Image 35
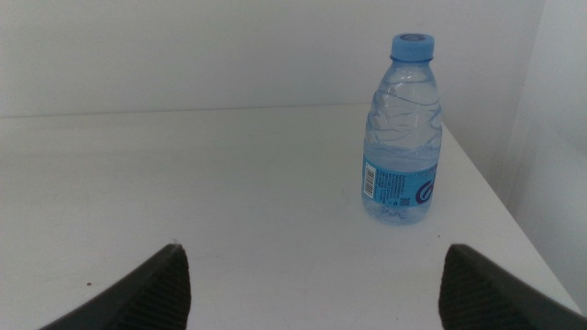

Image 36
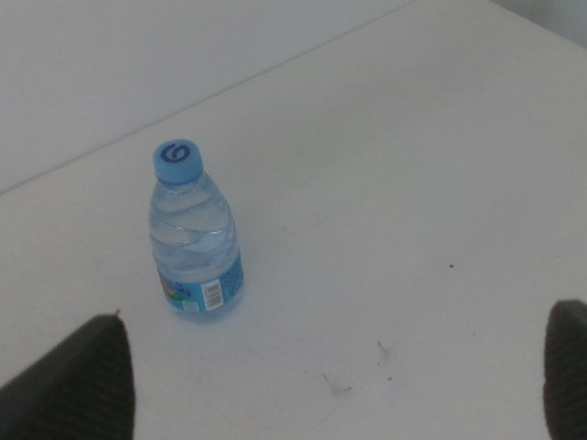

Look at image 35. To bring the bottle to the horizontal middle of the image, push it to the left.
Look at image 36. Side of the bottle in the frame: left.
